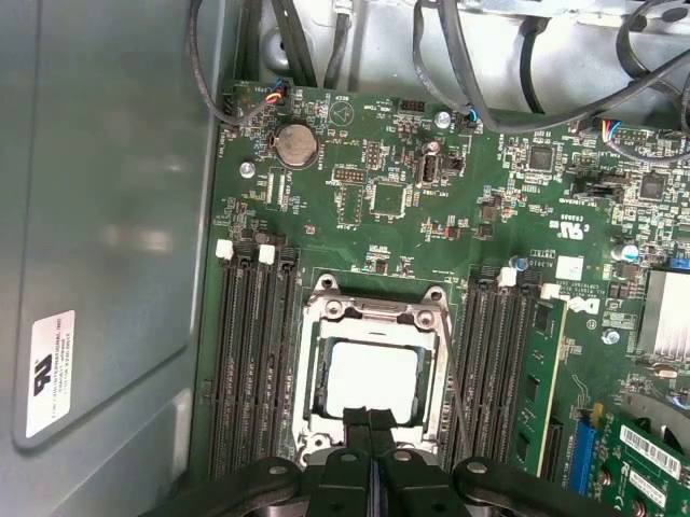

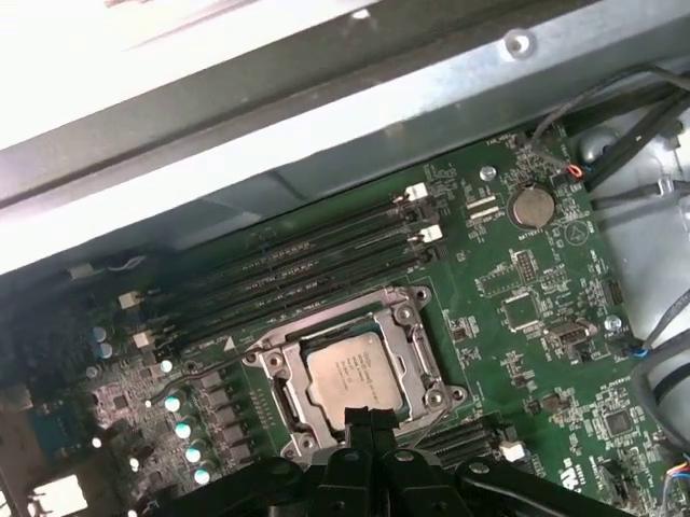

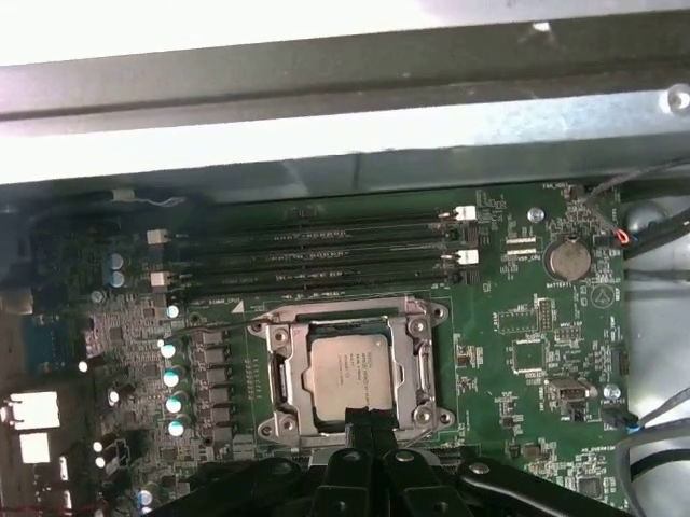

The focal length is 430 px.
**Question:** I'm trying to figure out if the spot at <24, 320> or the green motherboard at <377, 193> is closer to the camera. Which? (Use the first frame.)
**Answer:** The spot at <24, 320>

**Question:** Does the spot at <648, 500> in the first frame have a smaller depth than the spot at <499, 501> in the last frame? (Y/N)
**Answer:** N

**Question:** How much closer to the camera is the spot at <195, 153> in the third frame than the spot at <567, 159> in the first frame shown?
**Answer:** 0.146 m

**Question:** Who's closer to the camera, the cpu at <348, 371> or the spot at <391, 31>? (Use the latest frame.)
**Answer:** The spot at <391, 31>

